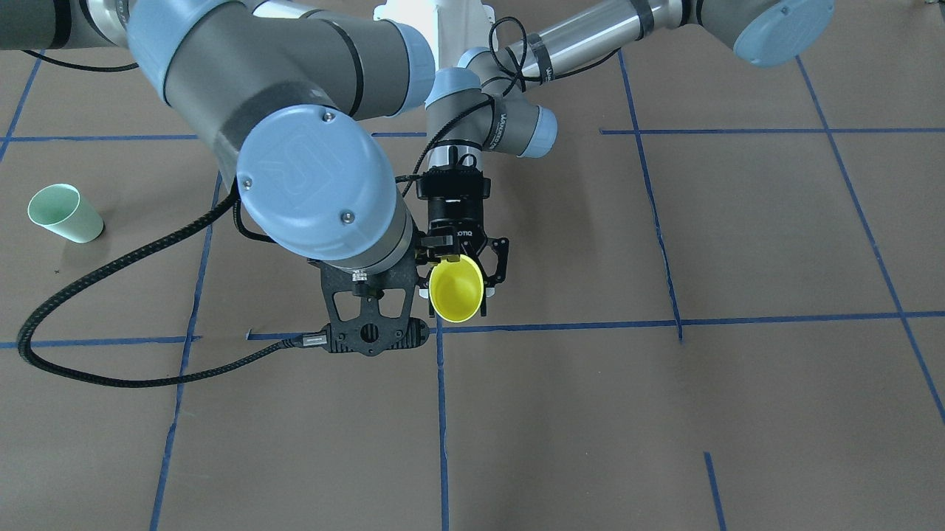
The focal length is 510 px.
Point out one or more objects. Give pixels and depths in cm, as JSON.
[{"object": "green plastic cup", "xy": [62, 208], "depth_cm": 84.2}]
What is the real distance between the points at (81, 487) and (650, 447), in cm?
82.5
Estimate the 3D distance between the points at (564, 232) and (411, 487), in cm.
49.4
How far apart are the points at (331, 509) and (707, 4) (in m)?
0.92
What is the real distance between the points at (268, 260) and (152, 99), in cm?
44.7
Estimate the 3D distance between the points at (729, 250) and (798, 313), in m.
0.15
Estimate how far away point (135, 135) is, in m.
0.97
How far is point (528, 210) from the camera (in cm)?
93.6
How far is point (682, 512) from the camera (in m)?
0.73
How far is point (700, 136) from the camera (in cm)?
101.9
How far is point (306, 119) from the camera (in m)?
0.26
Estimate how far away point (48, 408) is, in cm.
75.7
